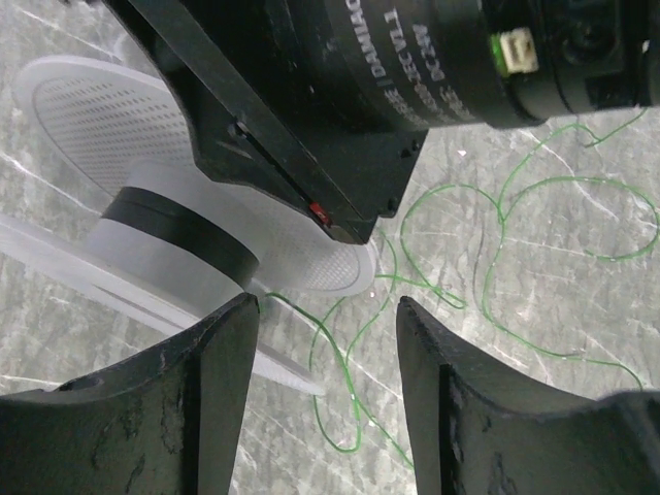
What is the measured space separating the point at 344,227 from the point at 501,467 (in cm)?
7.0

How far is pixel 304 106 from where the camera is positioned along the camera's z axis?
0.09 metres

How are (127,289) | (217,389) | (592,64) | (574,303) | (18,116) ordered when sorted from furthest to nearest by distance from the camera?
(18,116)
(574,303)
(127,289)
(217,389)
(592,64)

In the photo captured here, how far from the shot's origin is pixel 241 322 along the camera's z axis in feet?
0.42

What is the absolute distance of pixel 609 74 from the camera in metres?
0.06

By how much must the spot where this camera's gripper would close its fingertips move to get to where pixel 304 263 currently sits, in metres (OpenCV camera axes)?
(-0.012, -0.009, 0.102)

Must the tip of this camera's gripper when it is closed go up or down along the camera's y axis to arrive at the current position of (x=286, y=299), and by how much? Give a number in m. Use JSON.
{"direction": "down", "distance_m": 0.023}

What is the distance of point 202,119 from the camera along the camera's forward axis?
0.473 feet

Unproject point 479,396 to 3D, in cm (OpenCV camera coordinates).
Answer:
(2.3, 2.3, 6.7)

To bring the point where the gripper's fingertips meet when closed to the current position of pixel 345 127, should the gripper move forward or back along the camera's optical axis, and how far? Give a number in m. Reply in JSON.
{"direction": "back", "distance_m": 0.053}

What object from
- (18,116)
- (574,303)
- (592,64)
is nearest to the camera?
(592,64)

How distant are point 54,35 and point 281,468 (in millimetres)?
398

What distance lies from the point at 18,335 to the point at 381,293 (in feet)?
0.95

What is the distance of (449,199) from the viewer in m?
0.35

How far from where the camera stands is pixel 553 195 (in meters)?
0.35

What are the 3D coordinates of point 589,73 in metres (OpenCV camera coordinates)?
(0.037, -0.025, 0.062)

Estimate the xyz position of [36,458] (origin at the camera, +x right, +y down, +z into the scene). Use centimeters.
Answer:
(-3.2, 2.3, 4.9)

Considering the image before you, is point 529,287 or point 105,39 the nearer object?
point 529,287

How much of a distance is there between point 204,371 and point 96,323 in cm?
30.7

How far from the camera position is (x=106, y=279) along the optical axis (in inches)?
5.78

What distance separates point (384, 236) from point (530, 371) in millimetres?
156

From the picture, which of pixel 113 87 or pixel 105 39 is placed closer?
pixel 113 87

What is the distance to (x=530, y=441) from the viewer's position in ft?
0.15

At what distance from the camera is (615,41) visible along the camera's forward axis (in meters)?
0.06

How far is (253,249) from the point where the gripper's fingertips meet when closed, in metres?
0.09

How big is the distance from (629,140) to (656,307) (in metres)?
0.14

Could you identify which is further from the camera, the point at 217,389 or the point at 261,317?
the point at 261,317
